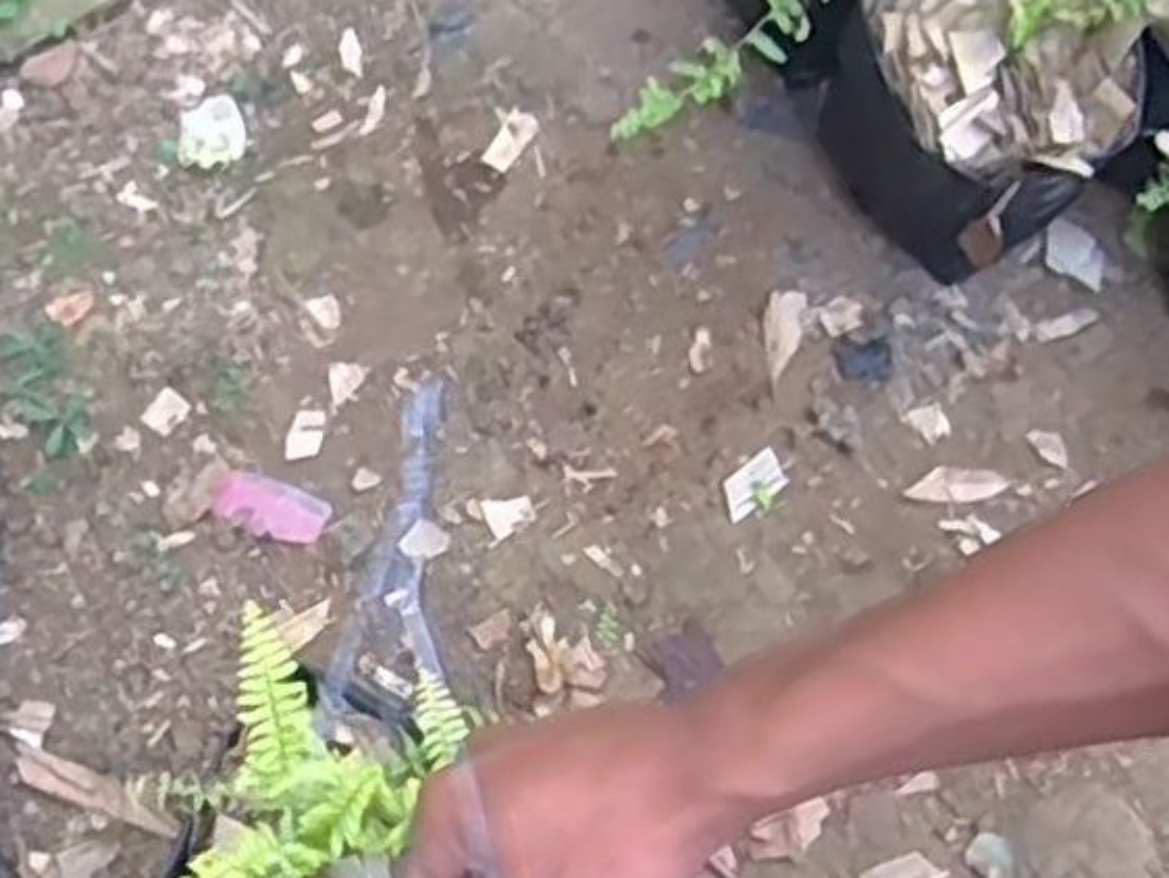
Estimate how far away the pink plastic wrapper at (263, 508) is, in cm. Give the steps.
Endpoints: (216, 490), (324, 530)
Physical span ≈ 6.3 cm
Span in the image = sqrt((324 - 216)^2 + (530 - 490)^2) = 115 px
Focal length ≈ 1300 px
Depth = focal length * physical span / span in the image = 1300 * 6.3 / 115 = 71.2 cm
